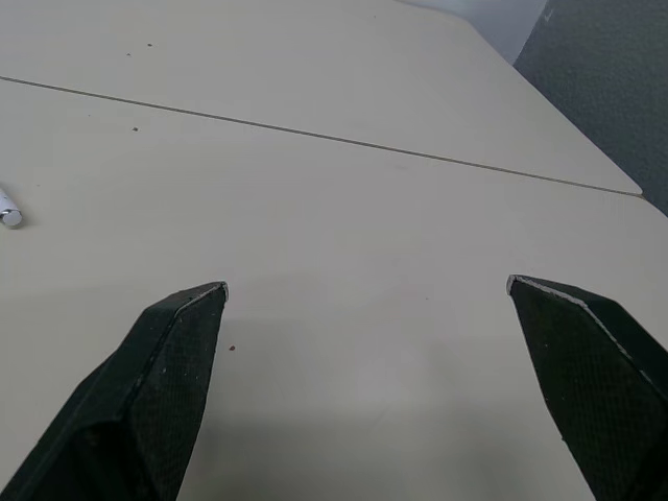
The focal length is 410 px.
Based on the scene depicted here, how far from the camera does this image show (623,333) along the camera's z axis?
6.7 centimetres

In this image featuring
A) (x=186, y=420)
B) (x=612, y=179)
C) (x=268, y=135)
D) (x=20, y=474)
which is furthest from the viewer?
(x=612, y=179)

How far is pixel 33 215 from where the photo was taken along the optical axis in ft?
0.488

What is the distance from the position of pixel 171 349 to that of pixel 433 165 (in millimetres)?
219

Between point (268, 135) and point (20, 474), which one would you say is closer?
point (20, 474)

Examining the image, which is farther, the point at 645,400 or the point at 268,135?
the point at 268,135

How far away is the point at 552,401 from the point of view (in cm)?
8.4

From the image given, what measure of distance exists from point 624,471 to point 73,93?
0.265 metres

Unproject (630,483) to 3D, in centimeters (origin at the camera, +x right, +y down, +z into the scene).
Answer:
(4.5, 3.6, 6.2)

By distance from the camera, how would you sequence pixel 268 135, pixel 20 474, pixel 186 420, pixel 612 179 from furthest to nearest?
pixel 612 179
pixel 268 135
pixel 186 420
pixel 20 474

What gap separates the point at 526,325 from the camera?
9.5 cm

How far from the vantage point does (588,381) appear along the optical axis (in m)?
0.072

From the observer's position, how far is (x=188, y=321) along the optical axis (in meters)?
0.077

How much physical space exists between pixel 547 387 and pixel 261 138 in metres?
0.190

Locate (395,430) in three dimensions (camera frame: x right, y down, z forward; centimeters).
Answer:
(1.8, 5.6, 12.5)

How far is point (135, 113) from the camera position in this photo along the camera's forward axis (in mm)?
213

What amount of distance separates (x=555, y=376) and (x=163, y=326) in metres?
0.077

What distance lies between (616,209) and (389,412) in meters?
0.256

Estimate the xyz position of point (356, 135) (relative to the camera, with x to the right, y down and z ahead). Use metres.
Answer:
(0.013, -0.073, 0.257)

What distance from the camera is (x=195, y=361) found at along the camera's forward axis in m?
0.081

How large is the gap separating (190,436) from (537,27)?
771 mm

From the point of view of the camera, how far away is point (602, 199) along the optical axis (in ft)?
0.962
